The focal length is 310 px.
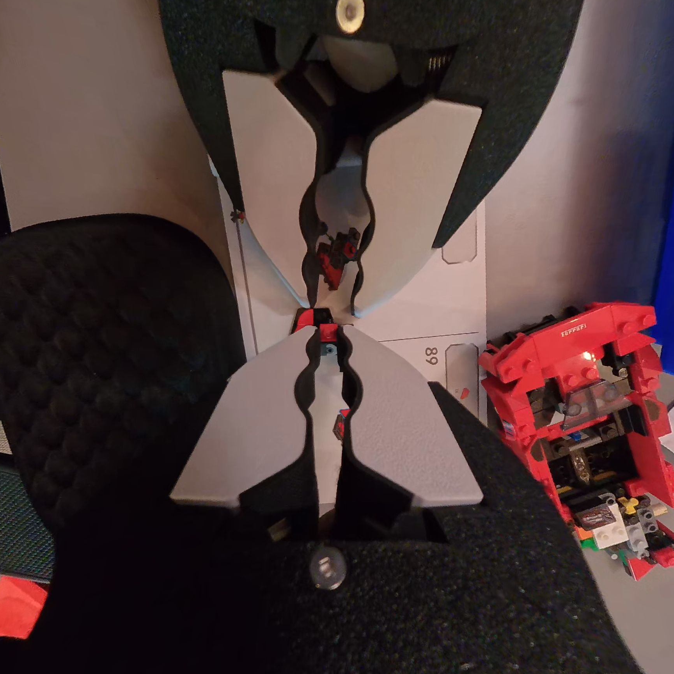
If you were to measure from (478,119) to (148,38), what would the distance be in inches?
6.15

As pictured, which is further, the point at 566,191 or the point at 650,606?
the point at 650,606

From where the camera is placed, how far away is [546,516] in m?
0.059

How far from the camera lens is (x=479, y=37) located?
0.070 meters

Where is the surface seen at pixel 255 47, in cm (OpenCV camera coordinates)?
(-2.0, -7.0, 7.9)

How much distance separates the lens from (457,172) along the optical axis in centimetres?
9.0

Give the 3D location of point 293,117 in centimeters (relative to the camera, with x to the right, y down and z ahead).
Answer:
(-1.2, -6.0, 8.9)

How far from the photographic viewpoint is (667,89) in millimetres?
147

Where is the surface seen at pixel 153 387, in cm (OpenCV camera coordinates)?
(-9.0, 2.5, 15.2)

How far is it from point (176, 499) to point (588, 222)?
201 mm

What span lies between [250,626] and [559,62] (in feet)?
0.391

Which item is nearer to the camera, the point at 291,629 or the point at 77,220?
the point at 291,629

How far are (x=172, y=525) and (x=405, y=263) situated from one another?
4.02 inches

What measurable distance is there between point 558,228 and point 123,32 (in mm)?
219

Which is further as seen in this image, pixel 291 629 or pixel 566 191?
pixel 566 191

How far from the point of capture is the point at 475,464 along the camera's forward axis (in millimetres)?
69

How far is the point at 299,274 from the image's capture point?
0.426ft

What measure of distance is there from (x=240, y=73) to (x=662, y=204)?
19.3cm

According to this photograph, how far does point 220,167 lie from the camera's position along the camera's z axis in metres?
0.103

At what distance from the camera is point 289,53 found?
0.078 metres

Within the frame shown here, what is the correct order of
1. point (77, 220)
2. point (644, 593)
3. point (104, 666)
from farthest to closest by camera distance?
point (644, 593) → point (77, 220) → point (104, 666)

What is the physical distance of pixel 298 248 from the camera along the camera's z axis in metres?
0.121

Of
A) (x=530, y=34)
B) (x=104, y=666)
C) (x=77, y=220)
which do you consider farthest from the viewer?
(x=77, y=220)
